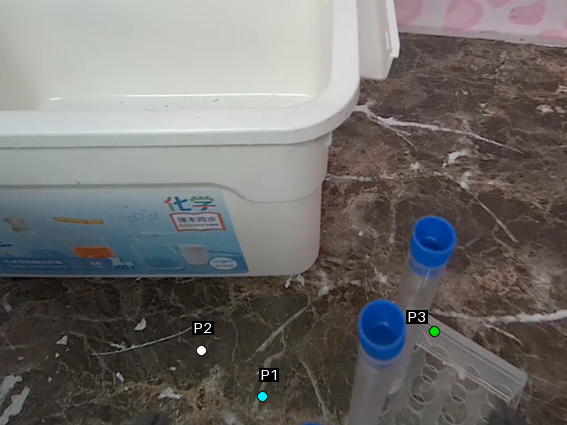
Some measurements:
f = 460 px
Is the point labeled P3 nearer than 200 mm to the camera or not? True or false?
False
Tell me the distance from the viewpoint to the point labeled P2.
323 mm.
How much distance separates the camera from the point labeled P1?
It's roughly 303 mm from the lens.
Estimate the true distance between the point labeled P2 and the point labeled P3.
Roughly 154 mm.
